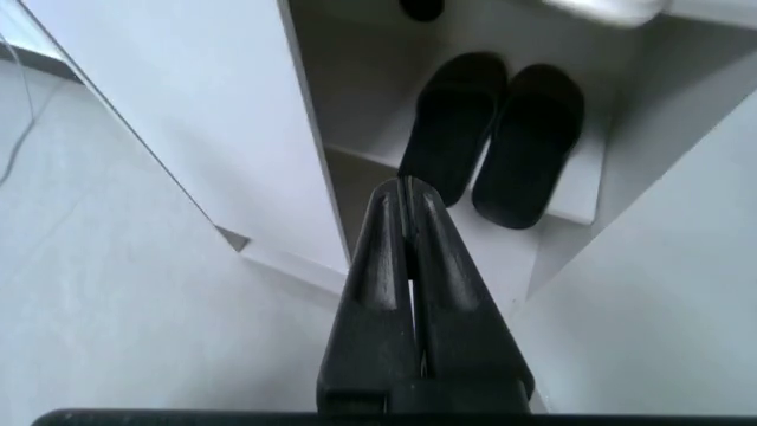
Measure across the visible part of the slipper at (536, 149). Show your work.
Real size ≈ 7.9 cm
Endpoints: (492, 133), (566, 160)
Size in the image = √((566 - 492)² + (160 - 133)²) = 79 px
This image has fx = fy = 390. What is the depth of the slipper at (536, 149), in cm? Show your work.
Depth = focal length × real size / size in the image = 390 × 7.9 / 79 = 39.0 cm
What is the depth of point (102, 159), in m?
0.972
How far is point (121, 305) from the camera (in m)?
0.775
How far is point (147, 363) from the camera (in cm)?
72.2
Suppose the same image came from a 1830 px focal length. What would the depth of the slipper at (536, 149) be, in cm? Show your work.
Depth = focal length × real size / size in the image = 1830 × 7.9 / 79 = 183.0 cm
